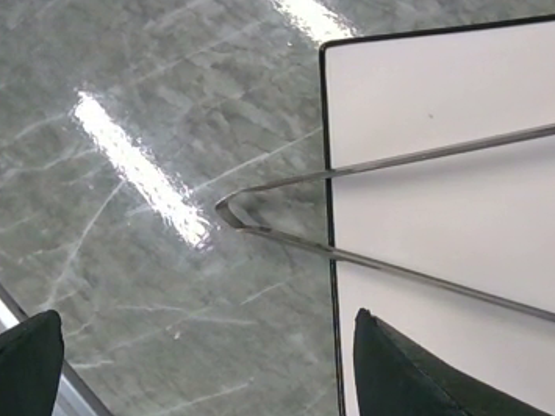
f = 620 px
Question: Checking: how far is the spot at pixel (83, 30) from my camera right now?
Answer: I'd estimate 400 mm.

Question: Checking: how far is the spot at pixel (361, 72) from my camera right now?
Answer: I'd estimate 347 mm.

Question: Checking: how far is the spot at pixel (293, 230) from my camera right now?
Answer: I'd estimate 376 mm.

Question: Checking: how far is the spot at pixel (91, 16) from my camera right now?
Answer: I'd estimate 399 mm.

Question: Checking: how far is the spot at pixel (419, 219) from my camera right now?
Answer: I'd estimate 347 mm.

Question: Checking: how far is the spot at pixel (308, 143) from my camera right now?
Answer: I'd estimate 374 mm.

